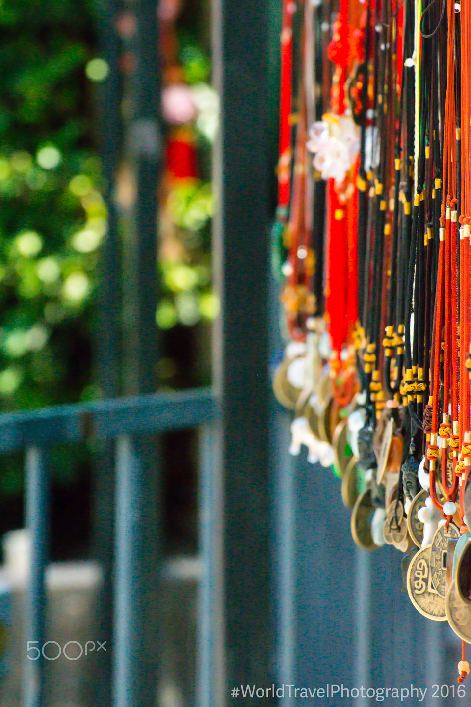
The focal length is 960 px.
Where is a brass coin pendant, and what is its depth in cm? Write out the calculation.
Position in the image: (424, 587)
Opposite edges: (417, 552), (432, 620)
Size in the image = √((432 − 417)² + (620 − 552)²) = 70 px
Actual size ≈ 2.7 cm
Distance = focal length × actual size ÷ size in the image = 960 × 2.7 ÷ 70 = 37.0 cm
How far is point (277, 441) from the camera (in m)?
0.584
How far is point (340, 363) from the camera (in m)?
0.442
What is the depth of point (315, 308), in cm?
47.2
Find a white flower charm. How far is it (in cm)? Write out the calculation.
Position in the image: (334, 146)
Opposite edges: (335, 115), (337, 185)
Size in the image = √((337 − 335)² + (185 − 115)²) = 70 px
Actual size ≈ 3.1 cm
Distance = focal length × actual size ÷ size in the image = 960 × 3.1 ÷ 70 = 42.5 cm
